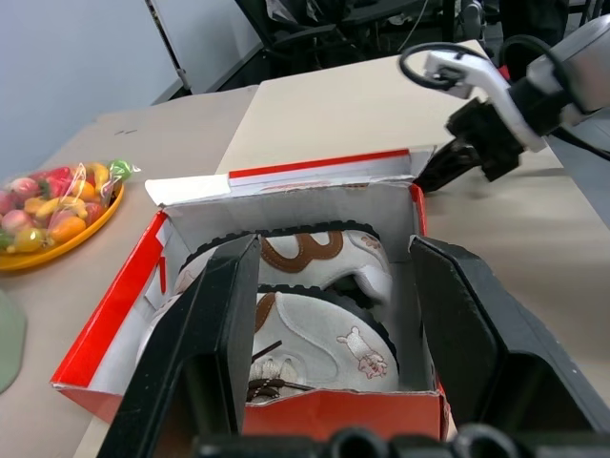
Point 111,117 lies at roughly 85.0 centimeters from the camera.
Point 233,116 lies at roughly 66.9 centimeters from the camera.
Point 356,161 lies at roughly 33.8 centimeters from the camera.
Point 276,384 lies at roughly 20.6 centimeters from the camera.
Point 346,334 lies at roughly 21.1 centimeters from the camera.
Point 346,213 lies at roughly 28.7 centimeters from the camera.
